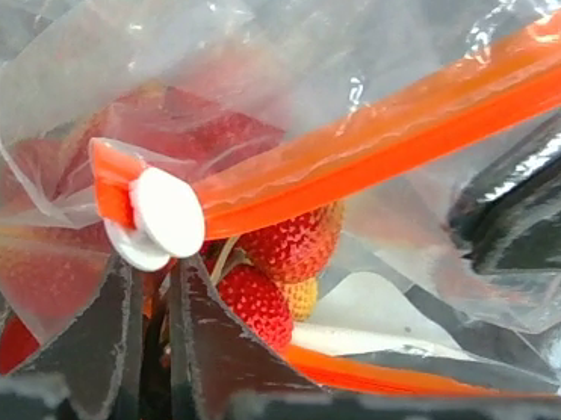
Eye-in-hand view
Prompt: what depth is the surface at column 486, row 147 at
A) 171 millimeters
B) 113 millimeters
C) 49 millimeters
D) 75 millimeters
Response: B)

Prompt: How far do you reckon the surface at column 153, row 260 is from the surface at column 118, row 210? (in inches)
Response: 0.4 inches.

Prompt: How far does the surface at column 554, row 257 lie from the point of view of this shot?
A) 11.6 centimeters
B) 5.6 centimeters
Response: A)

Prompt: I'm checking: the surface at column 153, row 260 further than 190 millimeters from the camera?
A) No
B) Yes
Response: A)

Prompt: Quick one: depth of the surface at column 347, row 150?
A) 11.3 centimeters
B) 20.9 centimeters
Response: A)

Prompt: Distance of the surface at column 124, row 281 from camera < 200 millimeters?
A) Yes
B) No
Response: A)

